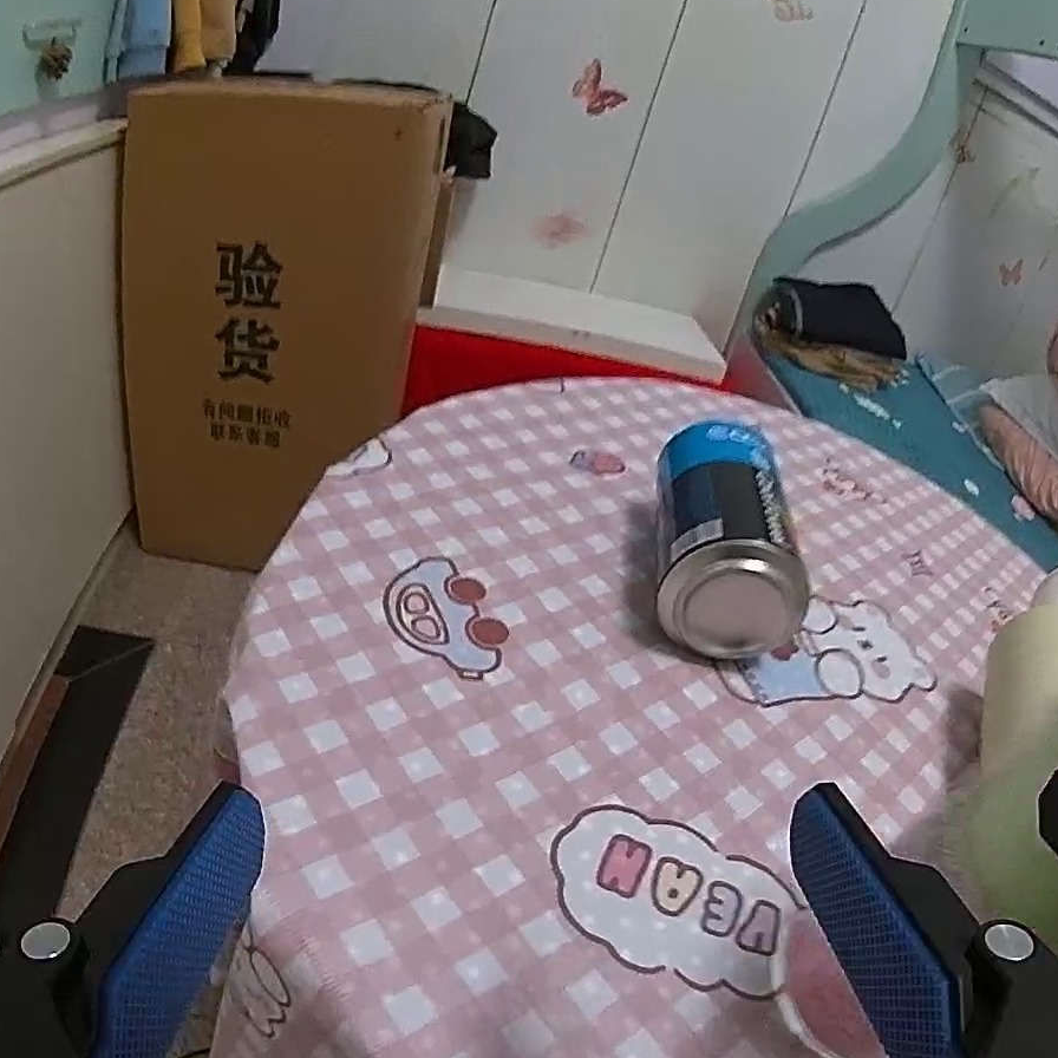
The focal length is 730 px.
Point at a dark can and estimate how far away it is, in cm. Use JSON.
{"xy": [732, 574], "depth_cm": 27.9}
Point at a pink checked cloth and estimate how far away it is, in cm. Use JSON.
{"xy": [502, 996], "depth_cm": 18.8}
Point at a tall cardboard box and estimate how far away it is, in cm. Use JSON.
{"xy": [279, 207], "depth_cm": 83.9}
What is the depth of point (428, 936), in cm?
19.7
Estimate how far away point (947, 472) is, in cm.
130.2
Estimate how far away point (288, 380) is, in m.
1.026
